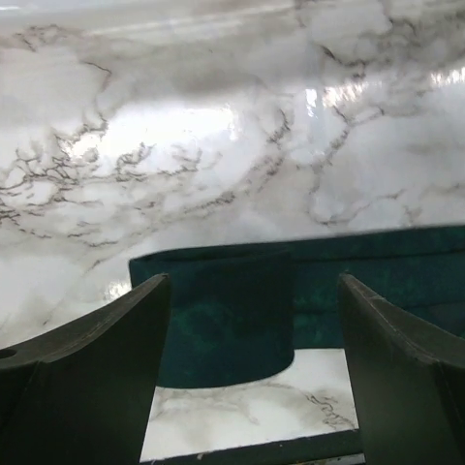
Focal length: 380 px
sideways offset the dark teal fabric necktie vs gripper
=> To be in line with the dark teal fabric necktie, the fingertips should slide 0.4 centimeters to the left.
